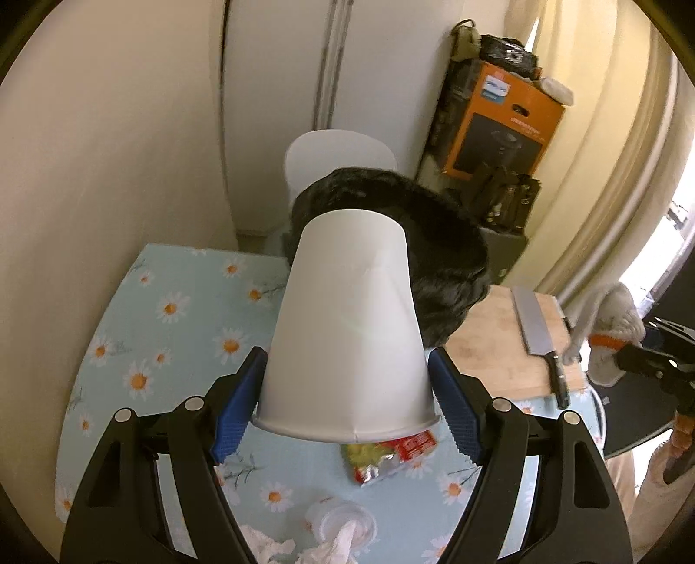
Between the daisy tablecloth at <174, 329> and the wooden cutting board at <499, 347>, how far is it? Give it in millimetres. 535
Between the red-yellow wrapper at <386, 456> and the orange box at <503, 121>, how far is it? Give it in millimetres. 1109
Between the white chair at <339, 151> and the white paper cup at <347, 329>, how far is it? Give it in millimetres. 932
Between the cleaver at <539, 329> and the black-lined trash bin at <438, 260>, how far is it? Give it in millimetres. 280
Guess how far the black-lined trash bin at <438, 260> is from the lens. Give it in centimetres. 40
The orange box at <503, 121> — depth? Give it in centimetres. 76
